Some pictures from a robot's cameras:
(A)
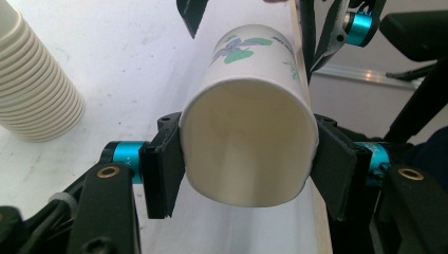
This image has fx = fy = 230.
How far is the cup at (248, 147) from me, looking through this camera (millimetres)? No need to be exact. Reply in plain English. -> That's 88 millimetres.
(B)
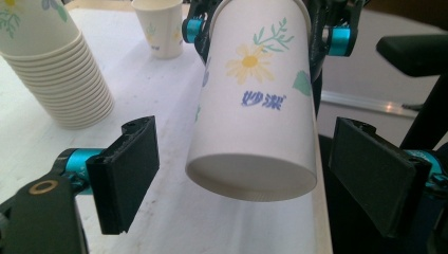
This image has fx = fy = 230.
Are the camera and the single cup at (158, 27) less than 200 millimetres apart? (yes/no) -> no
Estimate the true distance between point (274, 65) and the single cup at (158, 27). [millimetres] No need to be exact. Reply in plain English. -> Straight line: 286 millimetres.
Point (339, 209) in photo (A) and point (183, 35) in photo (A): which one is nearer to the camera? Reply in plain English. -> Looks like point (339, 209) in photo (A).
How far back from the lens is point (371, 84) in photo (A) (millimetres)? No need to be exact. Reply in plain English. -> It's roughly 1122 millimetres from the lens.
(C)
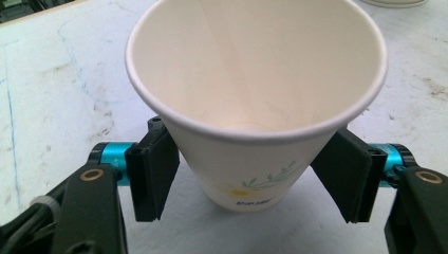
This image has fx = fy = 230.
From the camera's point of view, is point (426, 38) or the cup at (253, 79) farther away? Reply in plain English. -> I think point (426, 38).
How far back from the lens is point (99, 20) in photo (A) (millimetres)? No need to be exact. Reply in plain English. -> Approximately 356 millimetres.
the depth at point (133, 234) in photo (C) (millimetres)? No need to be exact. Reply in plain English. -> Around 110 millimetres.
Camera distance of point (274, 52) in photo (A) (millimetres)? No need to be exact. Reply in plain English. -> Around 90 millimetres.
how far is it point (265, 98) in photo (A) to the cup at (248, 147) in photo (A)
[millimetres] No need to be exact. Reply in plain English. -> ~21 millimetres
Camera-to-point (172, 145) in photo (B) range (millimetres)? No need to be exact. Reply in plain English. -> Close to 254 millimetres.
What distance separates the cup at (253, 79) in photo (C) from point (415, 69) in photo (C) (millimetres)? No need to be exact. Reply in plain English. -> It's about 145 millimetres.
